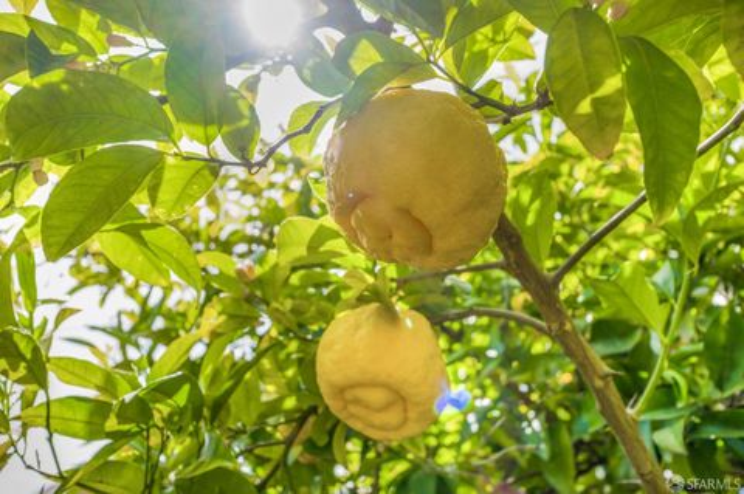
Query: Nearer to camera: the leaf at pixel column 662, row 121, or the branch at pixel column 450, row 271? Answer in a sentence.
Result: For the leaf at pixel column 662, row 121 versus the branch at pixel column 450, row 271, closer to the camera is the leaf.
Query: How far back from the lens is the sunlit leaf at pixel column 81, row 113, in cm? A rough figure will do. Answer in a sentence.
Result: The camera's distance to the sunlit leaf at pixel column 81, row 113 comes out to 52 cm.
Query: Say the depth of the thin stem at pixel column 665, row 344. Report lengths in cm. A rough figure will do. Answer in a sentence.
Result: From the lens, the thin stem at pixel column 665, row 344 is about 75 cm away.
